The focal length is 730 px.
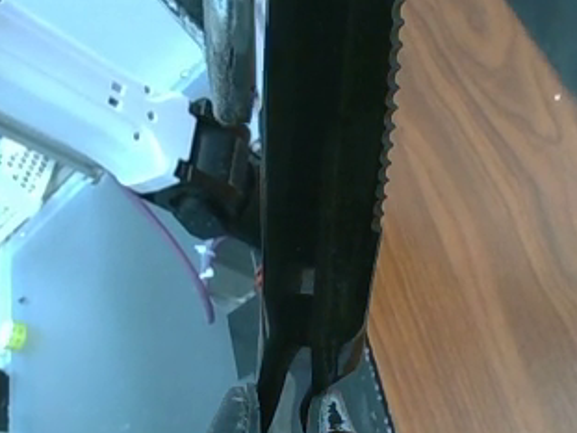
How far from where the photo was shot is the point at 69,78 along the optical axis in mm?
465

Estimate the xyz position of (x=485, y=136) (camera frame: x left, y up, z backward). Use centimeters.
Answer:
(-14.2, 5.6, -53.7)

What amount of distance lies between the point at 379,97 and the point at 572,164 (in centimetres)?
41.5

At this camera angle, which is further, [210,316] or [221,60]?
[210,316]

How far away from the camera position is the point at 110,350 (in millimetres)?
766

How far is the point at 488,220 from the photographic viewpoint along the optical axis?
0.507 m

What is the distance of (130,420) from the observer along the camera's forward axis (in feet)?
2.286

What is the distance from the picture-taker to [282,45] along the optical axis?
0.098m

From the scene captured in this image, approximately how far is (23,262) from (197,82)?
368mm

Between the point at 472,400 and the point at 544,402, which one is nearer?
the point at 544,402

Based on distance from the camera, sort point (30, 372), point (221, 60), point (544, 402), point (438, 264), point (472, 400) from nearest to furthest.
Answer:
point (221, 60)
point (544, 402)
point (472, 400)
point (438, 264)
point (30, 372)

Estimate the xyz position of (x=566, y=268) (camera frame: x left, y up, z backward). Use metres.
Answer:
(-0.174, -0.033, -0.453)

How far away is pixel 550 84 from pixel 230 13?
460 millimetres

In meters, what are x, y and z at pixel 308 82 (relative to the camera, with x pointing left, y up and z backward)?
(-0.003, 0.017, -0.100)

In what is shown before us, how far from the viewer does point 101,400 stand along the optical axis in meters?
0.747

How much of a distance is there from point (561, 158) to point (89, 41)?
54.4 cm

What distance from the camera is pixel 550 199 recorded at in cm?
48.0

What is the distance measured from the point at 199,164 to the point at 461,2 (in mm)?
253

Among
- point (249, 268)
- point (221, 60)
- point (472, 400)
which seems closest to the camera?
point (221, 60)

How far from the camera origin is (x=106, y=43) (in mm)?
833

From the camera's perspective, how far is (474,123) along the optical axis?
549 mm

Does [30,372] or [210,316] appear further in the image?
[30,372]

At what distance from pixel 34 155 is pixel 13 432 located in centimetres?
36.1
